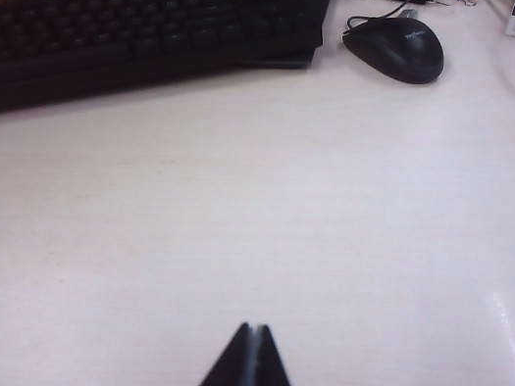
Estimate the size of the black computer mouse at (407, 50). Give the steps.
Real size ≈ 8.5 cm
Edges: (364, 23), (440, 71)
Size in the image = √((440 - 364)² + (71 - 23)²) = 90 px
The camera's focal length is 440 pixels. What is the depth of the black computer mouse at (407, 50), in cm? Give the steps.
Distance from the camera = focal length · real size / size in the image = 440 · 8.5 / 90 = 41.6 cm
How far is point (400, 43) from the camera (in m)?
0.39
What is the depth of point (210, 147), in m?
0.33
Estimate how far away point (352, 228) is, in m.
0.27
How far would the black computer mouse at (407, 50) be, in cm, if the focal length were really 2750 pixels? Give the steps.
Distance from the camera = focal length · real size / size in the image = 2750 · 8.5 / 90 = 259.7 cm
